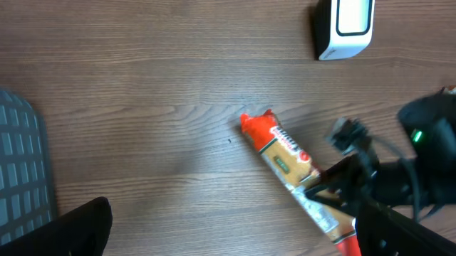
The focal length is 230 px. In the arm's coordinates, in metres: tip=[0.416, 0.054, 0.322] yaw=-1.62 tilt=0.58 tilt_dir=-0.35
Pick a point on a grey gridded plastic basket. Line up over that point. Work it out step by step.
Grey gridded plastic basket: pixel (27, 198)
Spot straight below the gripper: (192, 164)
Gap right in the picture: about -0.206 m
Gap up in the picture: about -0.038 m
Picture right, in the arm's axes = (cos(yaw), sin(yaw)) = (cos(-1.62), sin(-1.62)) = (-0.049, -0.999)
Picture up, in the arm's axes = (-sin(yaw), cos(yaw)) = (0.999, -0.049)
Move = gap right * picture right + gap up * picture up = -0.206 * (-0.049, -0.999) + (-0.038) * (0.999, -0.049) = (-0.028, 0.208) m
Target = tip + move = (0.416, 0.054) + (-0.028, 0.208) = (0.388, 0.262) m
Distance to move = sqrt((-0.028)^2 + 0.208^2) = 0.210 m
Already lined up (within 0.02 m)? 0.210 >= 0.02, so no
